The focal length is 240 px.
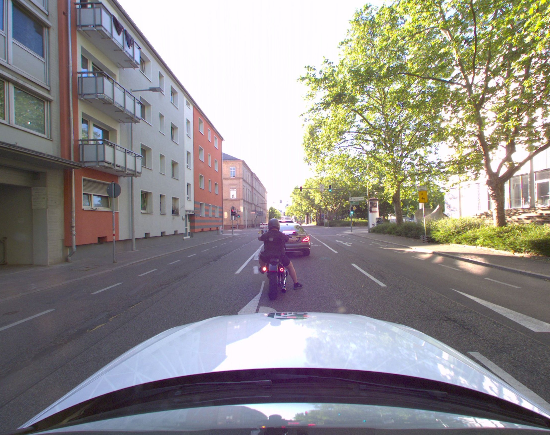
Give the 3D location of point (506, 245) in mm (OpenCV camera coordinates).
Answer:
(9273, 1123, 9426)

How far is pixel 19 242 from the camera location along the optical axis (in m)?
9.43

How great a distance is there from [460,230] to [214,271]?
12624mm

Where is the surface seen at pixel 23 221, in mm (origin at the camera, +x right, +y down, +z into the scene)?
(-9299, 165, 9418)

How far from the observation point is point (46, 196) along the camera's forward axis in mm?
9223

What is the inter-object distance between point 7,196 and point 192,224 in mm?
13445

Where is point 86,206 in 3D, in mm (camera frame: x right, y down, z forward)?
(-8327, -495, 11130)

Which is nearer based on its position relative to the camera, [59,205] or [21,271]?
[21,271]

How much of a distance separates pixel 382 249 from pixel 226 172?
41084 mm

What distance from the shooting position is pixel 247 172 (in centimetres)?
5571

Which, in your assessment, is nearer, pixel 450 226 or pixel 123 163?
pixel 123 163

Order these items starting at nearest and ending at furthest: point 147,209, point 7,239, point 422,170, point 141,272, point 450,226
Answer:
point 141,272 → point 7,239 → point 450,226 → point 147,209 → point 422,170

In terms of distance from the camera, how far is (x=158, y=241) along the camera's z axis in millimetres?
16542

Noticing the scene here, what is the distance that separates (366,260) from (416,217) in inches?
427

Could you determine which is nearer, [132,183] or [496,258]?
[496,258]

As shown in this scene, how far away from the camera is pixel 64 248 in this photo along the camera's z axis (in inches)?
386

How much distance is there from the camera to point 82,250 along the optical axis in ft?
34.8

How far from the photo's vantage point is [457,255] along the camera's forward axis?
9577mm

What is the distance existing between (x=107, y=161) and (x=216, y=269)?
22.2 ft

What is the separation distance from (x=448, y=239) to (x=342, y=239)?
7496 mm

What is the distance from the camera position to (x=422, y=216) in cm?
1786

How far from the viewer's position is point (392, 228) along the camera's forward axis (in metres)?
20.3

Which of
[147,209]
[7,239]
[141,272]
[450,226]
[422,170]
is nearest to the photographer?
[141,272]
